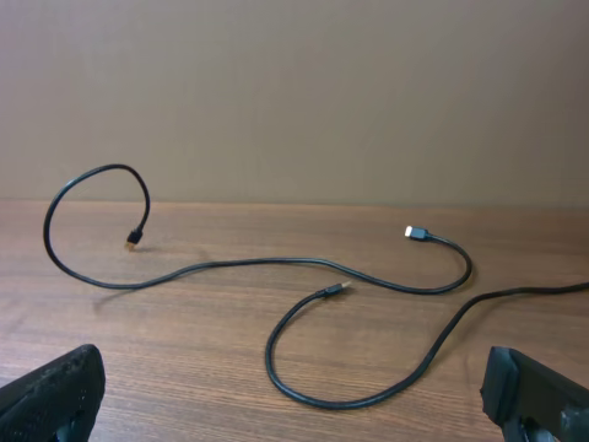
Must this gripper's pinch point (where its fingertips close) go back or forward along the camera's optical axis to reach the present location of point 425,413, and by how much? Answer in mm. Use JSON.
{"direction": "forward", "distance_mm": 194}

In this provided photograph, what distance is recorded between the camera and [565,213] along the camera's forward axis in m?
0.56

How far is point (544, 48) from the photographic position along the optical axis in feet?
1.61

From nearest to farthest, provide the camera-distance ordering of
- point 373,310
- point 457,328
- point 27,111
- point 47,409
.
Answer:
point 47,409 < point 457,328 < point 373,310 < point 27,111

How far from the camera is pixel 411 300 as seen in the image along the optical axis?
0.41 metres

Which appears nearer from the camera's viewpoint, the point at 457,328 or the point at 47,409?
the point at 47,409

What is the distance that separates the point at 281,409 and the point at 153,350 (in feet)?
0.46

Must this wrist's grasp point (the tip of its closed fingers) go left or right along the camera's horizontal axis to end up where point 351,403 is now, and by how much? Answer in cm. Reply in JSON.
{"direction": "right", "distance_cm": 4.2}

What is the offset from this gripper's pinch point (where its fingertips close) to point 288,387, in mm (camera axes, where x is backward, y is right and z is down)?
(-225, -6, 99)

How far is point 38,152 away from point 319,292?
596 mm

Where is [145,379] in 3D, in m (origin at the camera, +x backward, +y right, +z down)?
(-0.339, -0.126, 0.135)

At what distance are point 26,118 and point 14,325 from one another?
423mm

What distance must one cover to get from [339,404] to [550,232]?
38.6 cm

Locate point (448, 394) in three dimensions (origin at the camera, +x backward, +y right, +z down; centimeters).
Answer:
(-30.1, 11.8, 13.3)

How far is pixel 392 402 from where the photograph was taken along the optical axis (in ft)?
0.98

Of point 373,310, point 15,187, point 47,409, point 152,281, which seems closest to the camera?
point 47,409

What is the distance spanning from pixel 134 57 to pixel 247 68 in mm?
177

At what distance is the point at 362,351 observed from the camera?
1.143 feet

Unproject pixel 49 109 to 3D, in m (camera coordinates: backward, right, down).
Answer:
(-0.667, -0.409, -0.186)

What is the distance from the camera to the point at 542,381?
0.248ft

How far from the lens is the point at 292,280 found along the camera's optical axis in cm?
45.5

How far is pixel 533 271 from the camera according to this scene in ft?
1.43

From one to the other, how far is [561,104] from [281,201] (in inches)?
16.53

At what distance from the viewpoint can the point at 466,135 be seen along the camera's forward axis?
558 mm

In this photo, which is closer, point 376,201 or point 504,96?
point 504,96

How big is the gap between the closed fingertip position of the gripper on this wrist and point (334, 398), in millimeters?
238

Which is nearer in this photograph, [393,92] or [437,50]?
[437,50]
